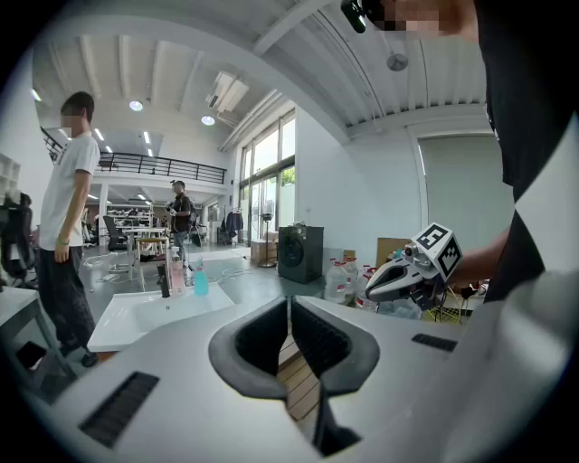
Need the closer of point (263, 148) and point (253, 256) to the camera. point (253, 256)
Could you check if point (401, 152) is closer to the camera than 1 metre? no
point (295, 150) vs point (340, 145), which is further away point (295, 150)
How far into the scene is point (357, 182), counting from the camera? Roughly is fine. 2.2 metres
